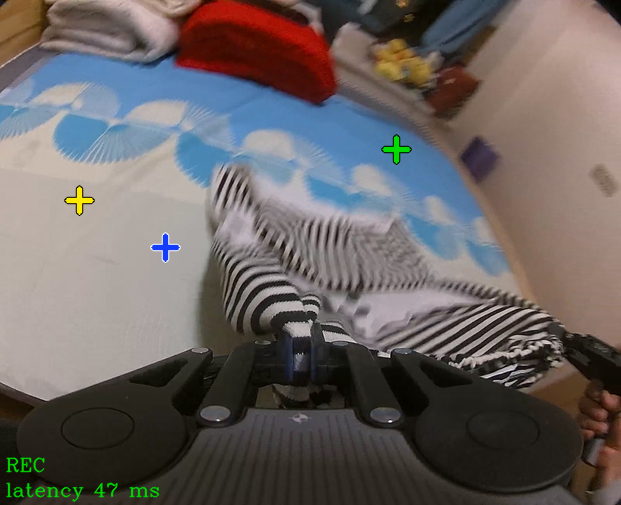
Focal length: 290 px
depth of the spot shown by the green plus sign It's roughly 1.054 m from the lens.
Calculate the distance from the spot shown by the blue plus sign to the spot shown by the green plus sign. ~0.975 m
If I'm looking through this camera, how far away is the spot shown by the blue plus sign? Depth: 0.392 m.
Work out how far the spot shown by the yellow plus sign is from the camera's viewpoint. The depth is 0.350 m.
